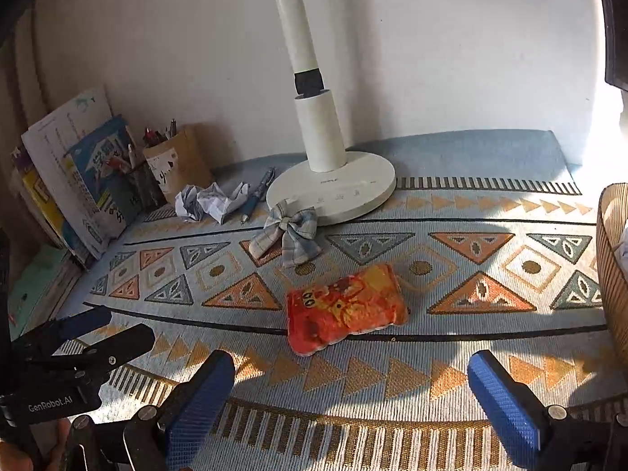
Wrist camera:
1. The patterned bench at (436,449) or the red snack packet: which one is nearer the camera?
the patterned bench
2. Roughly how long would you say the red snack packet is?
83 millimetres
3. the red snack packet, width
39 millimetres
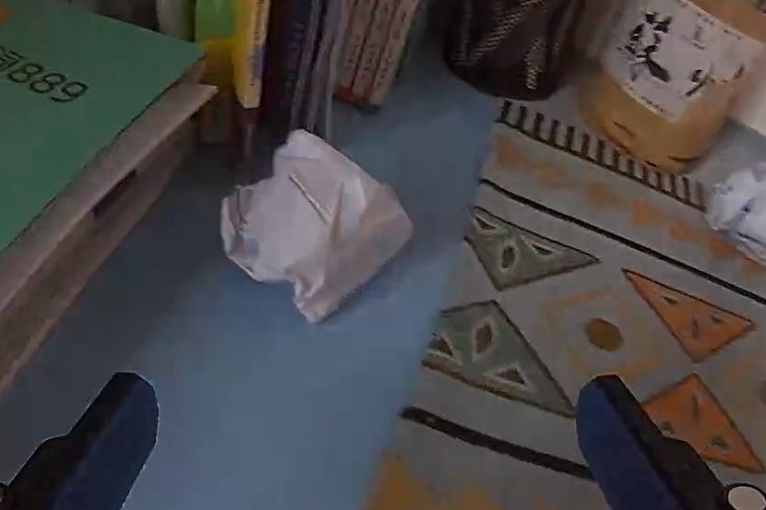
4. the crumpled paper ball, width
50 millimetres
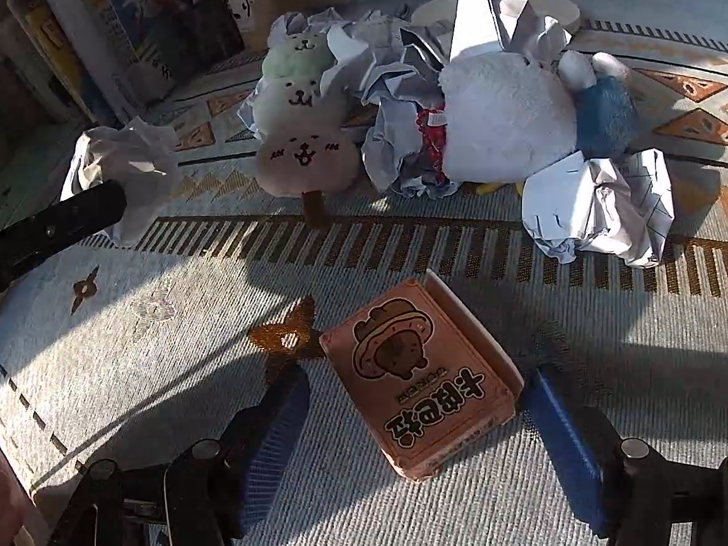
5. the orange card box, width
46 millimetres
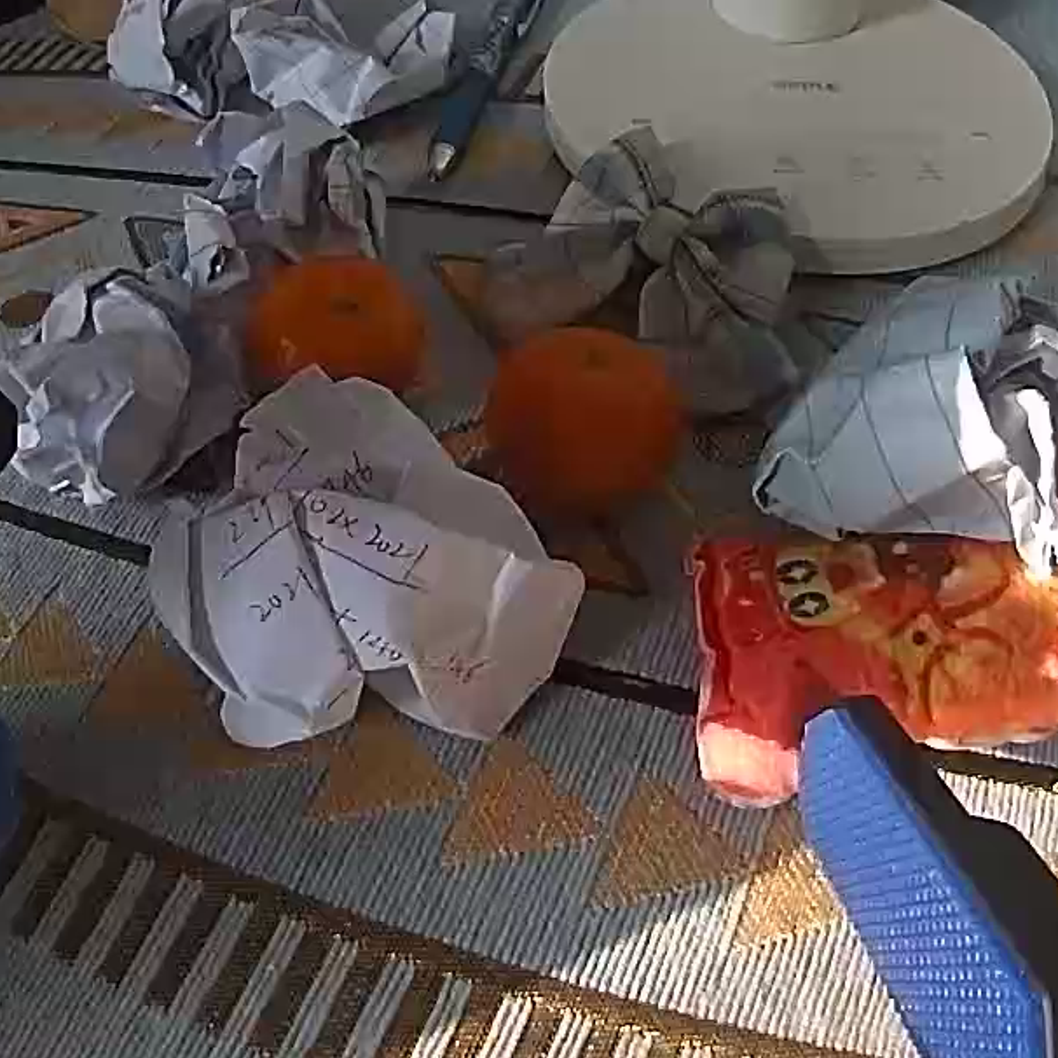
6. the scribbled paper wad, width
65 millimetres
